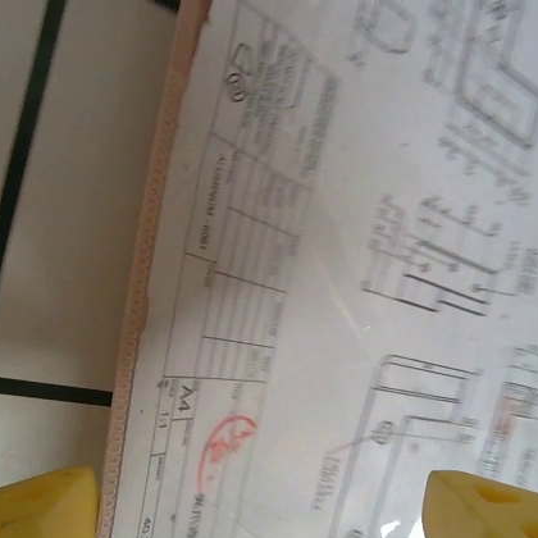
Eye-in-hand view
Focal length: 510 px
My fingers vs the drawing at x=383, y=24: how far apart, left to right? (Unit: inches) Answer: 1.5 inches right to line up with the drawing at x=383, y=24.
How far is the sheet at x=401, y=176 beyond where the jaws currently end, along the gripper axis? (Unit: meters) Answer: 0.099 meters ahead.
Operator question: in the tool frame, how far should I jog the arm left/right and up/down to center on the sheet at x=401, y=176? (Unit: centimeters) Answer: The alignment correction needed for the sheet at x=401, y=176 in the gripper frame is 4.6 centimeters right and 3.8 centimeters up.
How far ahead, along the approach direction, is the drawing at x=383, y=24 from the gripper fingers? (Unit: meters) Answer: Close to 0.108 meters.
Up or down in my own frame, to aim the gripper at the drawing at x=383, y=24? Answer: To aim directly at the drawing at x=383, y=24, the end effector must shift, in its own frame, up.
